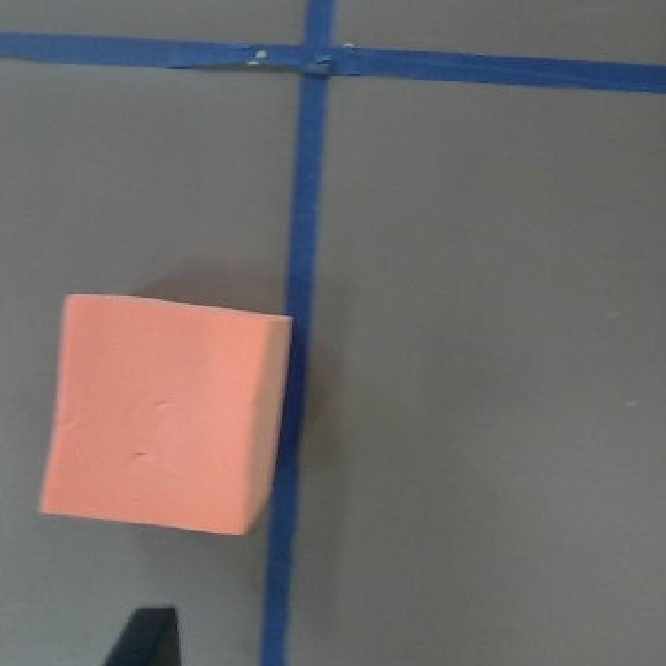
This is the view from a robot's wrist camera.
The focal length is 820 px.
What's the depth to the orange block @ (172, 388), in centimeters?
23.2
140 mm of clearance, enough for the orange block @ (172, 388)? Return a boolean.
true
